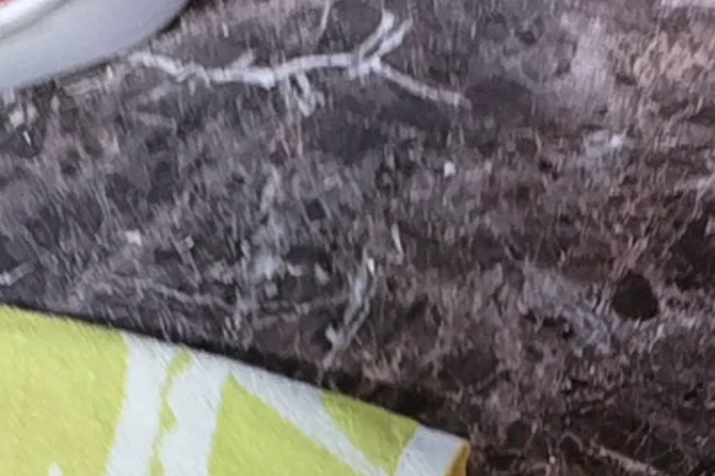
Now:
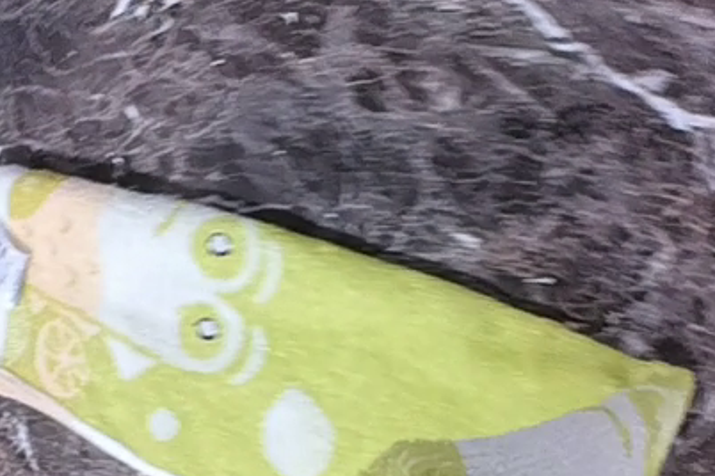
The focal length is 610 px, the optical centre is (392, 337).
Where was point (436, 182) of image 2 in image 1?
[112, 205]
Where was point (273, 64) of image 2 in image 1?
[21, 173]
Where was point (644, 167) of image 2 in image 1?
[246, 124]
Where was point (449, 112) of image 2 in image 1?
[115, 156]
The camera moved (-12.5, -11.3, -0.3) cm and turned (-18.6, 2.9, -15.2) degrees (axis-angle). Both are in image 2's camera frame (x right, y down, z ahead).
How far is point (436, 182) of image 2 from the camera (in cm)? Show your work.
In image 1: (112, 205)
Lens distortion: too large to triangulate
Depth ~ 21.3 cm
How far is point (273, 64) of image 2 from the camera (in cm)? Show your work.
In image 1: (21, 173)
Lens distortion: too large to triangulate
Depth ~ 22.1 cm
